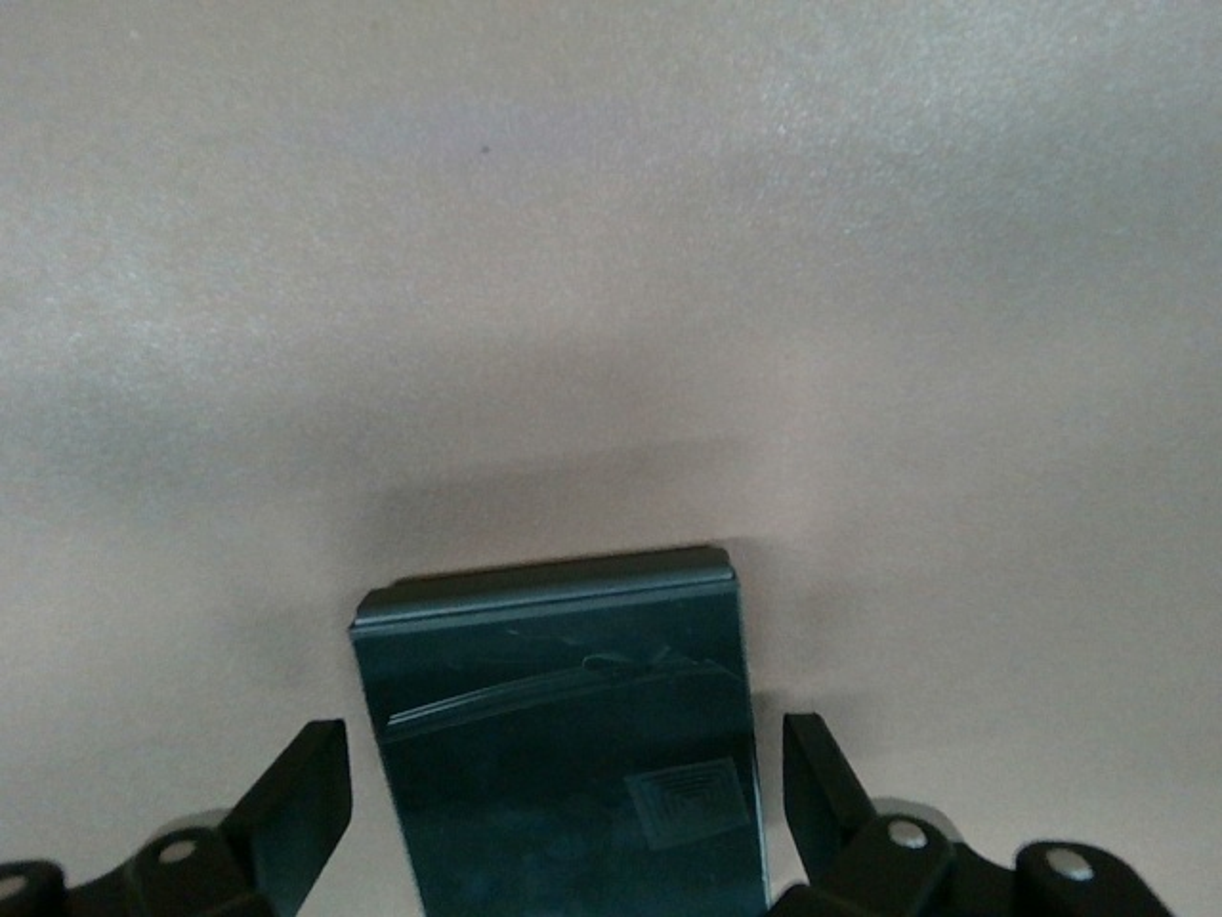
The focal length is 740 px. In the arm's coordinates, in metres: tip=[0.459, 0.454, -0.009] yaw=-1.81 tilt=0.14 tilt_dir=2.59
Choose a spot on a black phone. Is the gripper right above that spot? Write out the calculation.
Black phone: pixel (562, 746)
Going straight down, the gripper lands at: (566, 730)
Offset right in the image ≈ 0.002 m
Offset up in the image ≈ 0.015 m (measured parallel to the ground, though from here the point appears below the landing spot)
Image right, in the arm's axes = (cos(yaw), sin(yaw)) = (cos(-1.81), sin(-1.81)) = (-0.237, -0.972)
Image up, in the arm's axes = (-sin(yaw), cos(yaw)) = (0.972, -0.237)
Move = offset right · image right + offset up · image up = 0.002 · (-0.237, -0.972) + 0.015 · (0.972, -0.237) = (0.014, -0.005) m
New position = tip + move = (0.459, 0.454) + (0.014, -0.005) = (0.473, 0.449) m
Length of the move = √(0.014² + (-0.005)²) = 0.015 m
Lined up (within 0.02 m)? 0.015 < 0.02, so yes
